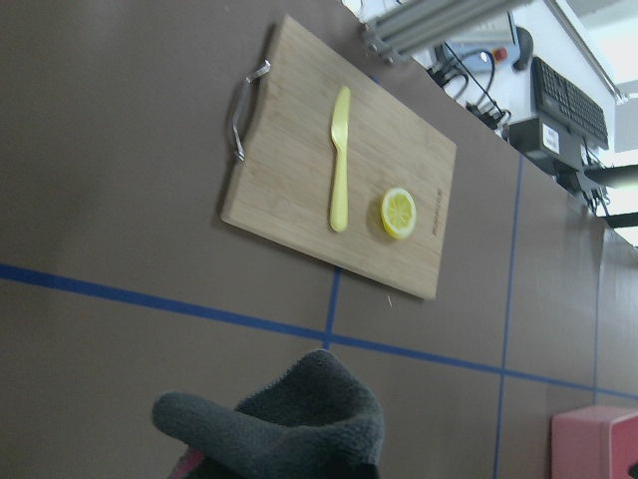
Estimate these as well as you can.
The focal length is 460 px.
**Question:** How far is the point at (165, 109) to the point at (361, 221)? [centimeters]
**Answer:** 24.4 cm

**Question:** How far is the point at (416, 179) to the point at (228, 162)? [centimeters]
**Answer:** 27.3 cm

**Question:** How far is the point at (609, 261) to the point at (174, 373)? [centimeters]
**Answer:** 108.4 cm

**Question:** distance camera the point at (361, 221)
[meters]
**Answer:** 0.541 m

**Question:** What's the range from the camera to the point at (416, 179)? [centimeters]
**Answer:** 61.6 cm

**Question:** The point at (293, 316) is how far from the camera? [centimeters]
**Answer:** 48.8 cm

